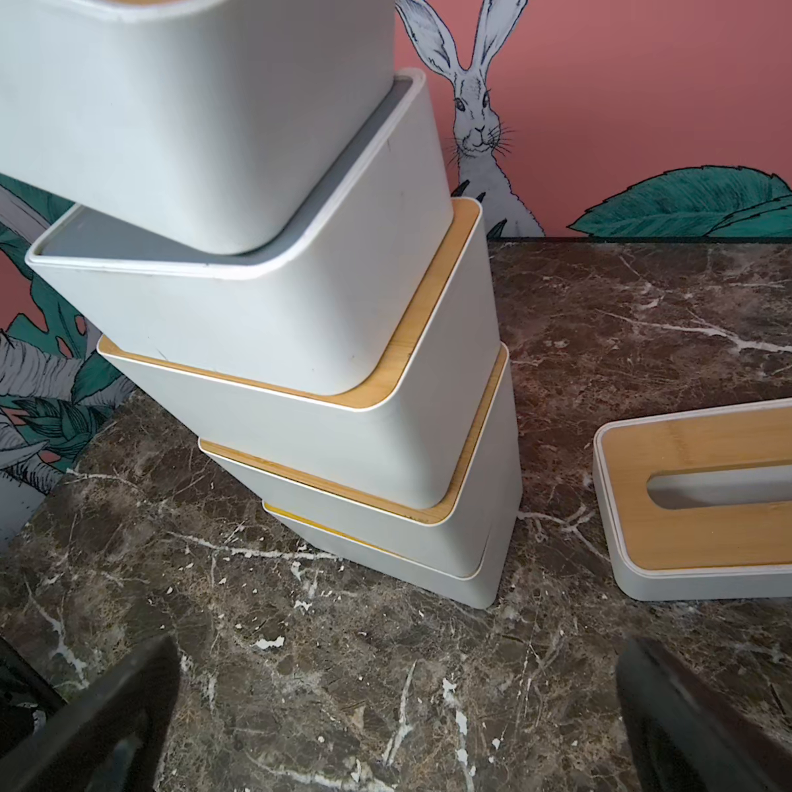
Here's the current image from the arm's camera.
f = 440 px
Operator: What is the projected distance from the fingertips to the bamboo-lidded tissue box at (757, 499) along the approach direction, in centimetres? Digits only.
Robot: 21.1
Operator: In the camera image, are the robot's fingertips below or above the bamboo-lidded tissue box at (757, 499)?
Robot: below
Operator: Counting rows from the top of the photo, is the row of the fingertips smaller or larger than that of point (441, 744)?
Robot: smaller
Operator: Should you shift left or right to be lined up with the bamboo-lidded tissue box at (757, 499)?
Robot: right
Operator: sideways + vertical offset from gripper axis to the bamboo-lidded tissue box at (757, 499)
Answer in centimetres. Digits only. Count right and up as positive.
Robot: [27.3, -11.9]
